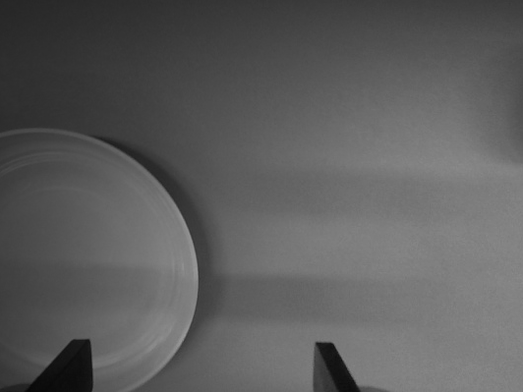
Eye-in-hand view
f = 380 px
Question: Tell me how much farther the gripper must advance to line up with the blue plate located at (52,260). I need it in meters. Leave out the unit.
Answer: 0.113

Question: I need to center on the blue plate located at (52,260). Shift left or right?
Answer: left

